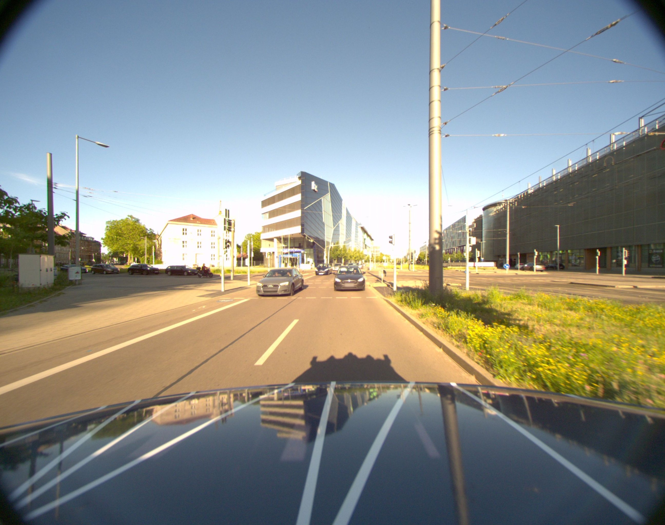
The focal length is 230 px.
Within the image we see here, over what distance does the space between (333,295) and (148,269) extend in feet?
113

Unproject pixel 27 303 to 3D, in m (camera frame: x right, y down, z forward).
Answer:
(-11.93, 1.50, 9.09)

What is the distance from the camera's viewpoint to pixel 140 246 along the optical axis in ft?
252

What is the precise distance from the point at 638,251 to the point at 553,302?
51437 mm

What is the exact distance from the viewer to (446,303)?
715cm

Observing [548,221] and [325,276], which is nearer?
[325,276]

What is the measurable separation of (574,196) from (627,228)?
1507 centimetres

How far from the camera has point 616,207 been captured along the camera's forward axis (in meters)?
41.5

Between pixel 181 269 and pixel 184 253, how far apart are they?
39133 mm

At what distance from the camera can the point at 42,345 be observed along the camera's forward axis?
5169mm

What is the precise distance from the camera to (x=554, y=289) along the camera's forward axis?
14463 millimetres

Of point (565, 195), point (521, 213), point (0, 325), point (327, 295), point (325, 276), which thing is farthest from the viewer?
point (521, 213)

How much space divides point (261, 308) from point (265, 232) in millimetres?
60340

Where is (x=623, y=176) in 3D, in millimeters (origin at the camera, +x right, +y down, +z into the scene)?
(49932, -15198, 40238)

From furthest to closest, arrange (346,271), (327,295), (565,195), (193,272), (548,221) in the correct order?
(548,221) > (565,195) > (193,272) > (346,271) > (327,295)

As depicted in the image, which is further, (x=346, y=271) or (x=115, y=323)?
(x=346, y=271)

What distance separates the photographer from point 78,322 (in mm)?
6807

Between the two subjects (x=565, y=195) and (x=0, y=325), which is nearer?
(x=0, y=325)

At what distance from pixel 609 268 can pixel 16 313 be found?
71517 millimetres

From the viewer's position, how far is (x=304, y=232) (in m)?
51.8

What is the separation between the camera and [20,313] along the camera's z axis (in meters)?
7.46

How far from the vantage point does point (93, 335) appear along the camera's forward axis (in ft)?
19.2

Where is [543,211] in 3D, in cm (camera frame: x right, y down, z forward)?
(5746, -1458, 6393)
